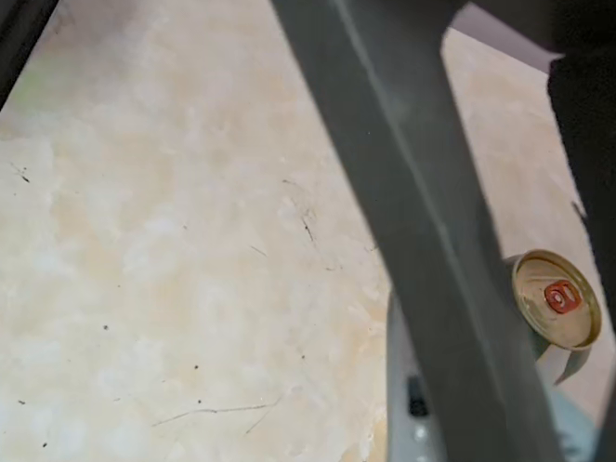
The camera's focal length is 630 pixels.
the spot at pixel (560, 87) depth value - 11 centimeters
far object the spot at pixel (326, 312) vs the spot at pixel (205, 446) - the spot at pixel (326, 312)
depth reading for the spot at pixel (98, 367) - 33 centimeters
